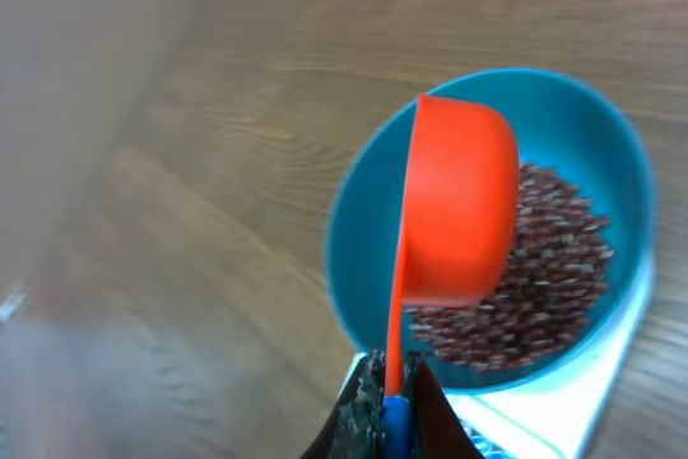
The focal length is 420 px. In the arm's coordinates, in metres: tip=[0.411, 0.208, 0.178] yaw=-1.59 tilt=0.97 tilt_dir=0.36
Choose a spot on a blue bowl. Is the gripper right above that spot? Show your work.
Blue bowl: pixel (576, 135)
Spot straight below the gripper: (547, 406)
Offset right in the picture ≈ 0.042 m
Offset up in the picture ≈ 0.132 m
Picture right, in the arm's axes = (cos(yaw), sin(yaw)) = (cos(-1.59), sin(-1.59)) = (-0.019, -1.000)
Picture up, in the arm's axes = (-sin(yaw), cos(yaw)) = (1.000, -0.019)
Move = offset right · picture right + offset up · picture up = 0.042 · (-0.019, -1.000) + 0.132 · (1.000, -0.019) = (0.131, -0.045) m
New position = tip + move = (0.411, 0.208) + (0.131, -0.045) = (0.542, 0.163) m
Length of the move = √(0.131² + (-0.045)²) = 0.139 m
Lined up (within 0.02 m)? 0.139 ≥ 0.02, so no
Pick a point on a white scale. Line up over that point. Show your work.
White scale: pixel (505, 415)
Spot straight below the gripper: (547, 406)
Offset right in the picture ≈ -0.024 m
Offset up in the picture ≈ -0.004 m
Picture right, in the arm's axes = (cos(yaw), sin(yaw)) = (cos(-1.59), sin(-1.59)) = (-0.019, -1.000)
Picture up, in the arm's axes = (-sin(yaw), cos(yaw)) = (1.000, -0.019)
Move = offset right · picture right + offset up · picture up = -0.024 · (-0.019, -1.000) + (-0.004) · (1.000, -0.019) = (-0.004, 0.024) m
New position = tip + move = (0.411, 0.208) + (-0.004, 0.024) = (0.407, 0.232) m
Length of the move = √((-0.004)² + 0.024²) = 0.024 m
Lined up to begin with (within 0.02 m)? 0.024 ≥ 0.02, so no
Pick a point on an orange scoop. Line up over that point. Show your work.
Orange scoop: pixel (460, 199)
Spot straight below the gripper: (547, 406)
Offset right in the picture ≈ 0.021 m (measured in the arm's xy plane; from this camera angle, the point appears left of the landing spot)
Offset up in the picture ≈ 0.034 m
Picture right, in the arm's axes = (cos(yaw), sin(yaw)) = (cos(-1.59), sin(-1.59)) = (-0.019, -1.000)
Picture up, in the arm's axes = (-sin(yaw), cos(yaw)) = (1.000, -0.019)
Move = offset right · picture right + offset up · picture up = 0.021 · (-0.019, -1.000) + 0.034 · (1.000, -0.019) = (0.034, -0.022) m
New position = tip + move = (0.411, 0.208) + (0.034, -0.022) = (0.445, 0.186) m
Length of the move = √(0.034² + (-0.022)²) = 0.040 m
Lined up to begin with (within 0.02 m)? 0.040 ≥ 0.02, so no
